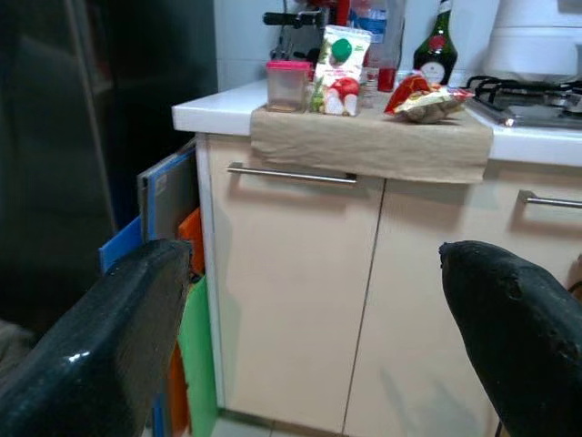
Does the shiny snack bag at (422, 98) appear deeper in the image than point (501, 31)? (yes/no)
No
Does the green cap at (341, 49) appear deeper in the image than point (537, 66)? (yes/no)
No
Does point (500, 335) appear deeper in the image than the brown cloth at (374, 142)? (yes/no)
No
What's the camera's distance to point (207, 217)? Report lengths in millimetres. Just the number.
657
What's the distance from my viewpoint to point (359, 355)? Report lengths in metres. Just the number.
0.718
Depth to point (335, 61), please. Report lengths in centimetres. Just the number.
52.5
